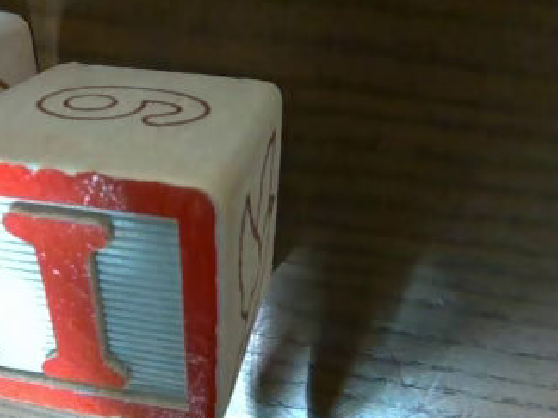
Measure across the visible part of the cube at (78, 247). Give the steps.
Actual span: about 4.0 cm
Endpoints: (64, 407), (95, 68)
Span in the image = sqrt((95 - 64)^2 + (407 - 68)^2) = 340 px
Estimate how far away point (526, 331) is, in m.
0.080
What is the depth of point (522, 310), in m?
0.078
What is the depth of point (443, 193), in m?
0.071
